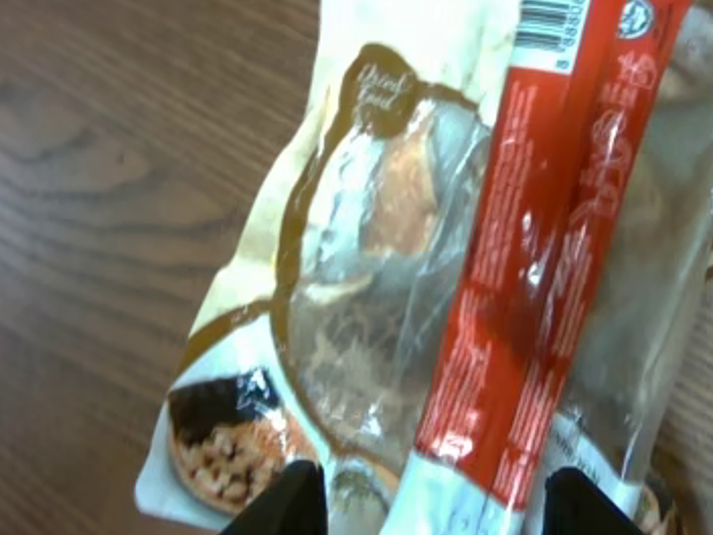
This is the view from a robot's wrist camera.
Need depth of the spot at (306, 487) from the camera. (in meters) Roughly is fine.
0.09m from the camera.
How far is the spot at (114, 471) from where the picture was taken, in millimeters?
Close to 233mm.
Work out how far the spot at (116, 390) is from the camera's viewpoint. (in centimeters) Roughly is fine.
About 23cm.
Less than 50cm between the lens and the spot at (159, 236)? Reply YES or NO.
YES
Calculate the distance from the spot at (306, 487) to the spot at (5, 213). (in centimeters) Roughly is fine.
It's about 20cm.
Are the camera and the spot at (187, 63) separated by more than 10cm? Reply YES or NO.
YES
